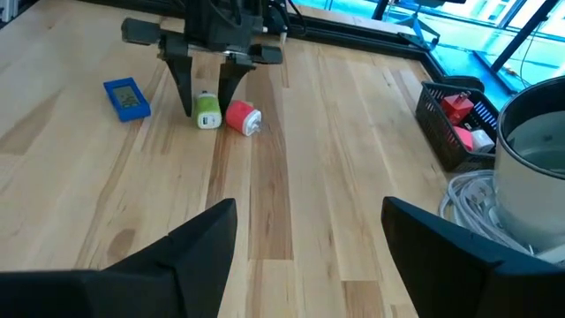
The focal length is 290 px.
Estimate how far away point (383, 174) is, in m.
0.368
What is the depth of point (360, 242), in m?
0.296
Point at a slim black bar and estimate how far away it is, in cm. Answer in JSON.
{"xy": [538, 17], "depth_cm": 250.5}
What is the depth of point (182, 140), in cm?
33.5
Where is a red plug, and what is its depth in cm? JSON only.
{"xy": [457, 106], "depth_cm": 41.4}
